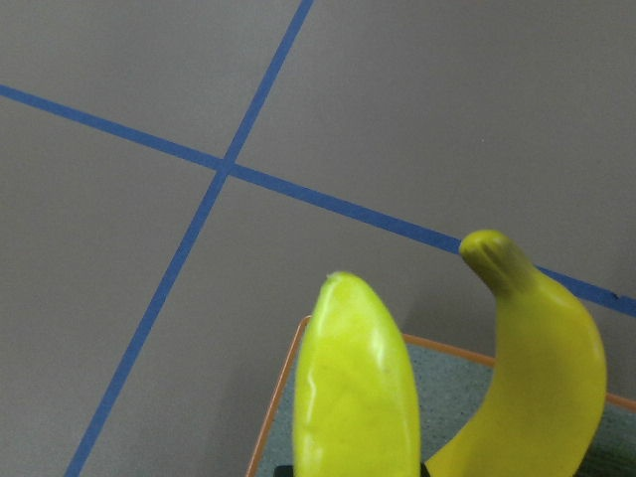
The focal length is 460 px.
depth from camera for point (289, 307)
No need to be exact. Answer in a sentence.
The camera depth at point (289, 307) is 31 cm.
What's the distance to point (250, 19) from the camera position? No need to be exact. Answer in a sentence.
The distance from the camera to point (250, 19) is 38 cm.
Compute the depth of point (27, 335) in camera coordinates. No need to be exact. Answer in a sentence.
From the viewpoint of this photo, point (27, 335) is 35 cm away.
